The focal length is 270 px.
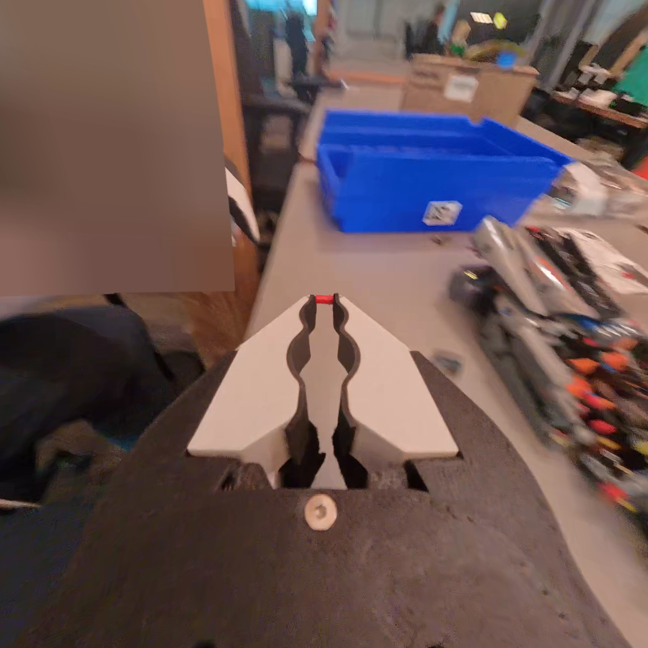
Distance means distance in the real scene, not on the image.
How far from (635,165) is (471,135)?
663 mm

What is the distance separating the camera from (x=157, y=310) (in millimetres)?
1192

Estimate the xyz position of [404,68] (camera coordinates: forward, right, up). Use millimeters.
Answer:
(1660, 491, 1561)

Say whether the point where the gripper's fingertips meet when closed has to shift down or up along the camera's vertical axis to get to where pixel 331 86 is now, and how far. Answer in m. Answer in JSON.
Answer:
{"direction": "up", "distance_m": 0.913}

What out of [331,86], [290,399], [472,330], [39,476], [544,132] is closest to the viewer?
[290,399]

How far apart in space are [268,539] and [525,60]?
6.396ft

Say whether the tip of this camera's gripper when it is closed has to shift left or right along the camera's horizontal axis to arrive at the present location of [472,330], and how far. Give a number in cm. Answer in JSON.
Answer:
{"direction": "right", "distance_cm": 14.8}

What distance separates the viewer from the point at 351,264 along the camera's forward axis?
33.3 centimetres

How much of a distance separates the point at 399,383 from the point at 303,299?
0.202 feet

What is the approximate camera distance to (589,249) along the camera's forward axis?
1.287 ft

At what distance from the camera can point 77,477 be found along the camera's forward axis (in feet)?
2.291

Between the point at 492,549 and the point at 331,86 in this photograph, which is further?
the point at 331,86

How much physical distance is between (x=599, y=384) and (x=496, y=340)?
0.076 meters

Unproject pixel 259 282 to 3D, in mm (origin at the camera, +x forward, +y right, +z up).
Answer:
(787, -188, 120)

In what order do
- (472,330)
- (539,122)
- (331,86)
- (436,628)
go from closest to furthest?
(436,628)
(472,330)
(331,86)
(539,122)

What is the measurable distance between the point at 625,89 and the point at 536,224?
9.451 feet

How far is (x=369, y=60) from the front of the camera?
1.817 m

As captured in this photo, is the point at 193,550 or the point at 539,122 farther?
the point at 539,122

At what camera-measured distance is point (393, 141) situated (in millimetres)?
471

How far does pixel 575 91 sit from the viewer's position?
6.797 feet

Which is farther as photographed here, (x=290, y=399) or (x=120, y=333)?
(x=120, y=333)

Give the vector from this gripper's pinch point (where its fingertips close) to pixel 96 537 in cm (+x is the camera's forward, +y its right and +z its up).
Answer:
(-10.3, -4.2, -5.3)

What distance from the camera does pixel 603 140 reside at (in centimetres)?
191.2

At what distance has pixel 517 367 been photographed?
0.724 feet

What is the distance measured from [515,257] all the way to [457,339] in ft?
0.284

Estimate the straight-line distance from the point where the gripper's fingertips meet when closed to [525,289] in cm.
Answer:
18.0

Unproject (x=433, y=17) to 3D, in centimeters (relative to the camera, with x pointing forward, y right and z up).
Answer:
(426.1, 171.1, 480.1)
